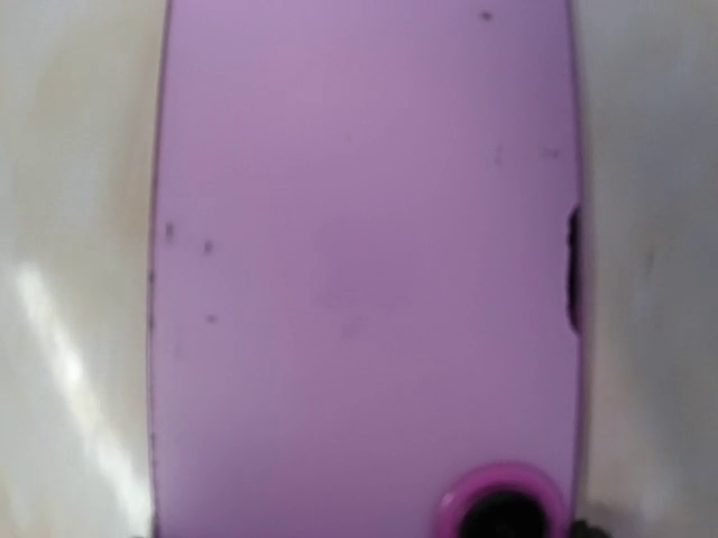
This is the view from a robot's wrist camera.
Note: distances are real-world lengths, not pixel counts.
distance from point (246, 24) to point (15, 501) is roughly 9.6 cm
Going straight from point (702, 101) to point (43, 407) covers 13.3 cm.
The photo places point (15, 501) at a depth of 9.2 cm.
